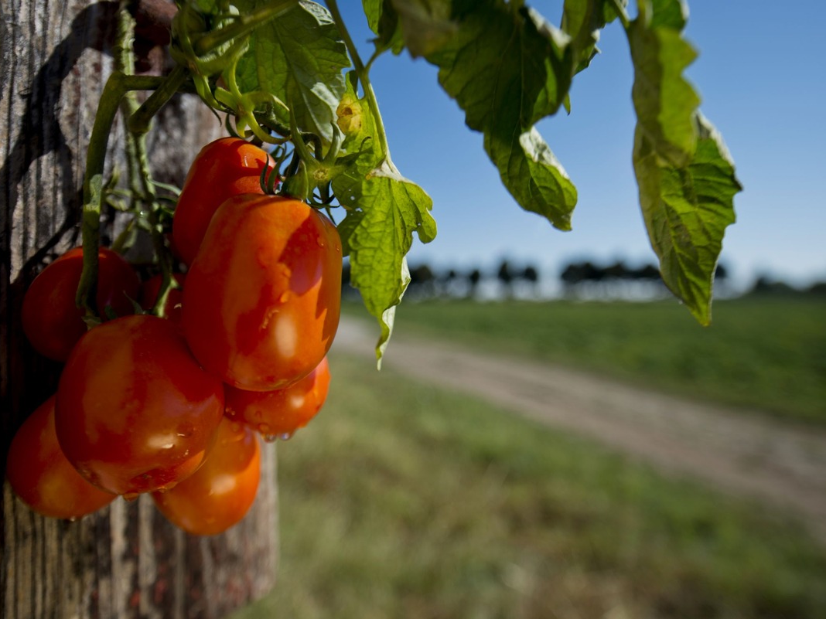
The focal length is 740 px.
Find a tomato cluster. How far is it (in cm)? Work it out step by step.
Pixel: (185, 355)
Edges: (63, 516), (302, 202)
Span in the image = √((302 - 63)² + (516 - 202)²) = 395 px
Real span ≈ 13.0 cm
Depth = focal length · real span / span in the image = 740 · 13.0 / 395 = 24.4 cm
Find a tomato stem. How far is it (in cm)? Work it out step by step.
Pixel: (157, 100)
Edges: (131, 130), (185, 69)
Span in the image = √((185 - 131)² + (130 - 69)²) = 81 px
Real span ≈ 2.7 cm
Depth = focal length · real span / span in the image = 740 · 2.7 / 81 = 24.7 cm
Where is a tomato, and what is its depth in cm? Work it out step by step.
Pixel: (263, 293)
Edges: (244, 387), (281, 196)
Span in the image = √((281 - 244)² + (387 - 196)²) = 195 px
Real span ≈ 6.2 cm
Depth = focal length · real span / span in the image = 740 · 6.2 / 195 = 23.5 cm
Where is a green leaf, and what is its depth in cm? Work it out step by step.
Pixel: (687, 212)
Edges: (697, 112), (702, 324)
Span in the image = √((702 - 697)² + (324 - 112)²) = 212 px
Real span ≈ 6.9 cm
Depth = focal length · real span / span in the image = 740 · 6.9 / 212 = 24.1 cm
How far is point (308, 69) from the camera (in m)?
0.247
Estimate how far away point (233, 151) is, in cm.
26.8
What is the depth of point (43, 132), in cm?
31.2
